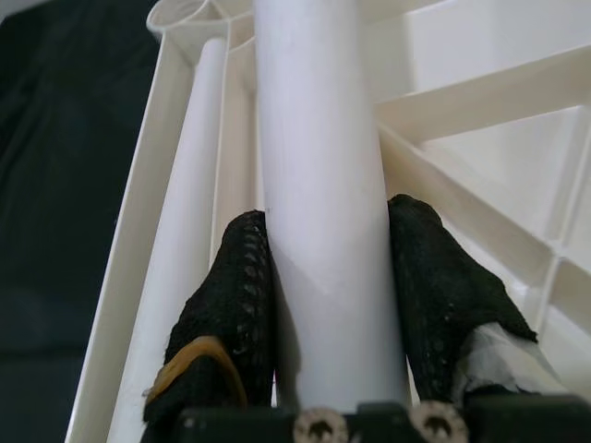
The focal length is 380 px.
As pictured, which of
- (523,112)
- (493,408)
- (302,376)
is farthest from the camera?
(523,112)

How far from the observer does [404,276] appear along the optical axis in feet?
0.245

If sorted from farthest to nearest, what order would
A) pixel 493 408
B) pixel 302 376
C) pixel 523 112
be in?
pixel 523 112, pixel 302 376, pixel 493 408

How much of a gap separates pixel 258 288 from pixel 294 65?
5.3 cm

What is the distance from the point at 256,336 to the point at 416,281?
30 mm

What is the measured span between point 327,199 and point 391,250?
19mm

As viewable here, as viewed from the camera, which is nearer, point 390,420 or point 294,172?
point 390,420

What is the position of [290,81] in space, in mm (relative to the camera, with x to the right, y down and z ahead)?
(-2, -32, 89)

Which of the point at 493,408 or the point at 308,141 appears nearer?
the point at 493,408

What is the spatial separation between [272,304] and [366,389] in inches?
0.96

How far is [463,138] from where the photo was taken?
5.86 inches

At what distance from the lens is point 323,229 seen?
0.257ft

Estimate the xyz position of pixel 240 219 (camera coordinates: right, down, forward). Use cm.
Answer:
(-1.4, 0.0, 8.9)

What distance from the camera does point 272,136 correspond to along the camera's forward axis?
0.295ft

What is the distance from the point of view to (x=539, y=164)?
5.27 inches

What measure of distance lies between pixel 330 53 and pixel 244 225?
0.045 metres

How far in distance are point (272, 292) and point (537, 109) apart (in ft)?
0.418

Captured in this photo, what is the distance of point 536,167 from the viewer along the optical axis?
0.439ft

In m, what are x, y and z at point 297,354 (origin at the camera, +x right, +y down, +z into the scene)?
(0.000, 0.027, 0.075)

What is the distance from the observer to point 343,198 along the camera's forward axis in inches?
3.17

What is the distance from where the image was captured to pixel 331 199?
0.080 meters

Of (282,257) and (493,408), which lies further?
(282,257)

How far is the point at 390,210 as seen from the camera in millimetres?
89
